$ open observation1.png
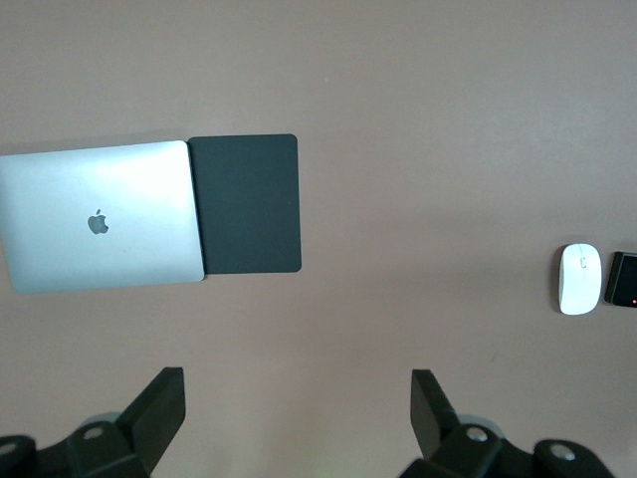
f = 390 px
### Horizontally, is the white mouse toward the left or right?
Right

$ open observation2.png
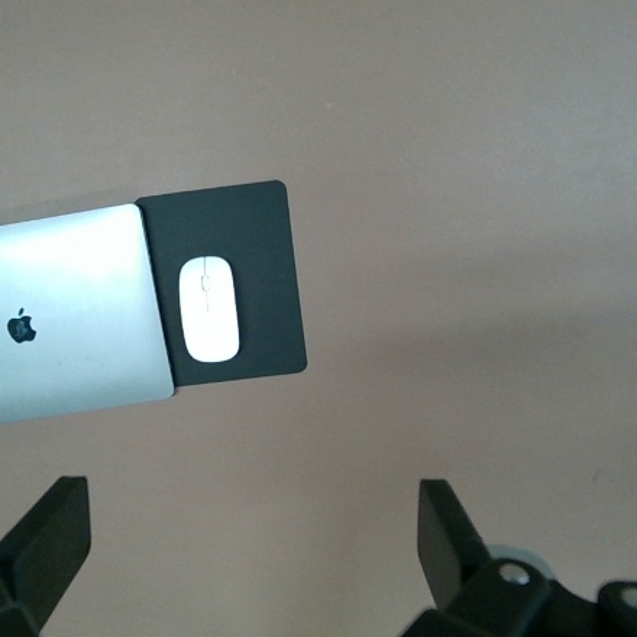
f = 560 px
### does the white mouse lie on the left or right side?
Left

